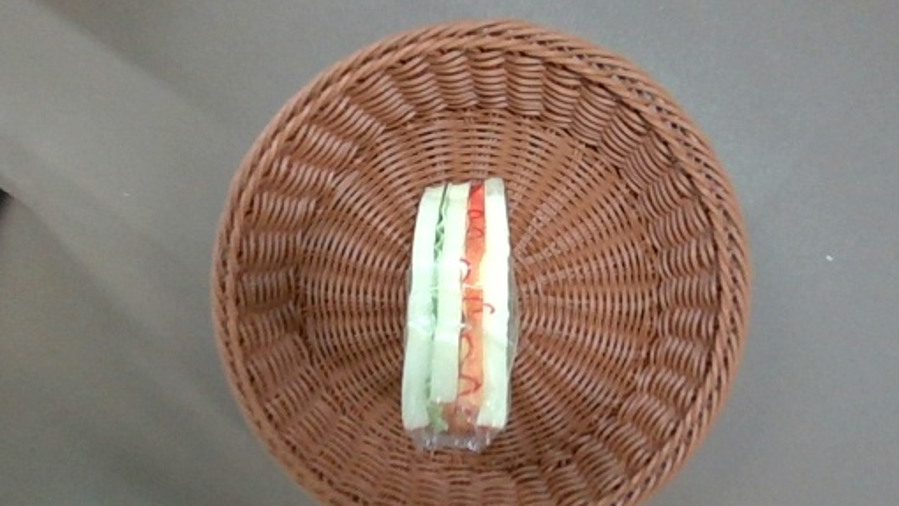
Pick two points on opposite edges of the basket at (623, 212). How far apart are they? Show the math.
True size ~ 28.8 cm
Edge pixels: (214, 287), (748, 287)
Apparent size = 748 - 214 = 534 px
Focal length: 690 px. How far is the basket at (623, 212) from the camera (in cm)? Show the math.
Distance = focal length * true size / apparent size = 690 * 28.8 / 534 = 37.2 cm
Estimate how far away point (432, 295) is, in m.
0.337
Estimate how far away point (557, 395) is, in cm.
41.7
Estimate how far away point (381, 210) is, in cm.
40.4
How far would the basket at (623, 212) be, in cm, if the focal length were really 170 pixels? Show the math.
Distance = focal length * true size / apparent size = 170 * 28.8 / 534 = 9.2 cm
